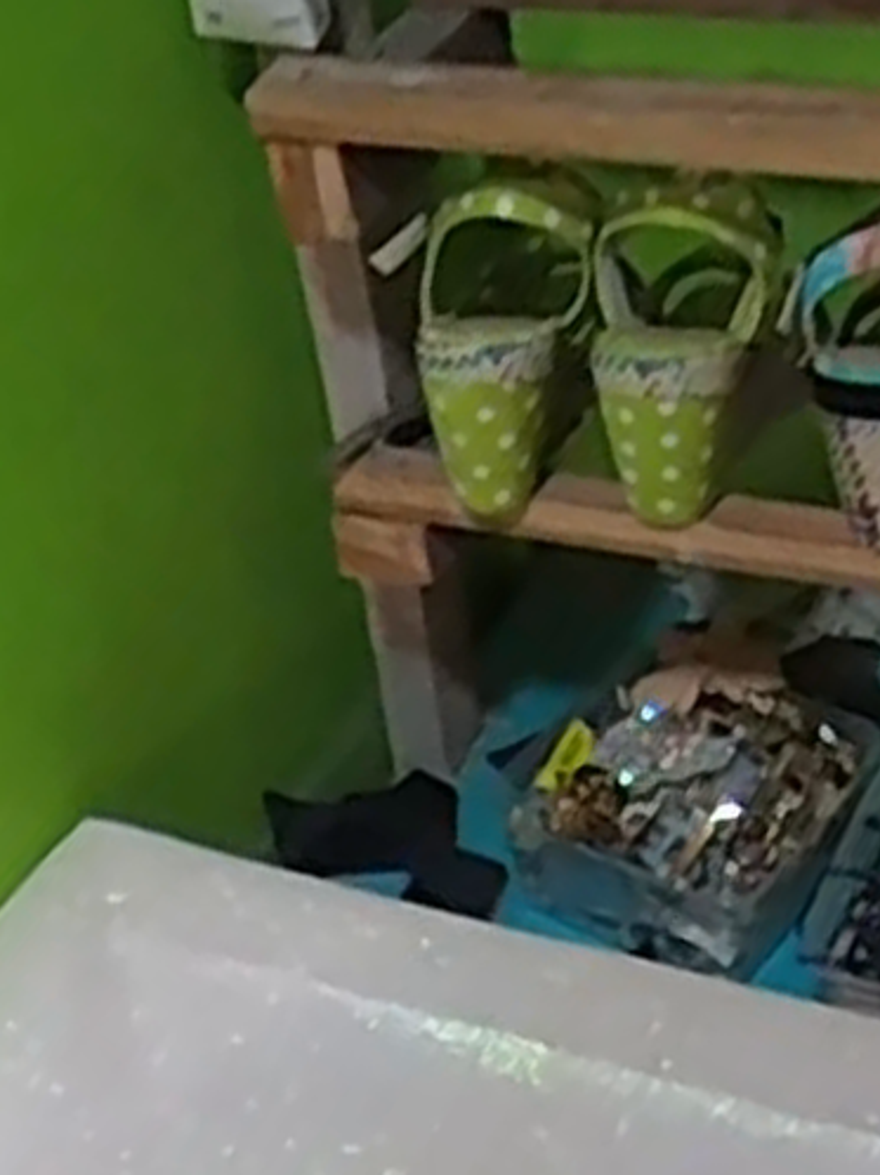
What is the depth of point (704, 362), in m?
0.784
